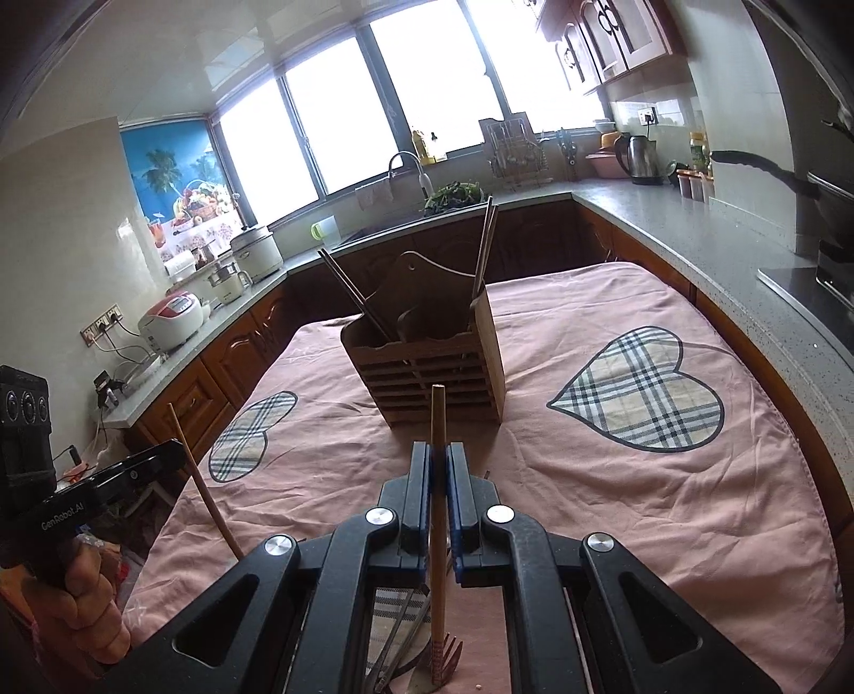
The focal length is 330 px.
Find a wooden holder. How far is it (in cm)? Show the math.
Location: (422, 297)
Opposite edges: (421, 255), (424, 421)
Size in the image = sqrt((424 - 421)^2 + (421 - 255)^2) = 166 px
Physical size: about 18.5 cm
Depth = focal length * physical size / size in the image = 330 * 18.5 / 166 = 36.8 cm
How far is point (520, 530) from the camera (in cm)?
7.2
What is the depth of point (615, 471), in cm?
24.6
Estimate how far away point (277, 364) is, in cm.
66.7
